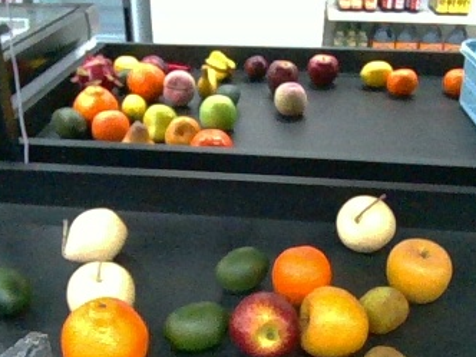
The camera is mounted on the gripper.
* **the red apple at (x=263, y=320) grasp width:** 8.2 cm
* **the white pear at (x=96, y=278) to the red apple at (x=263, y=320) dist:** 22.0 cm
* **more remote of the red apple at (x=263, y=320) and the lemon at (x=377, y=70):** the lemon
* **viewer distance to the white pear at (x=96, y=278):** 72.1 cm
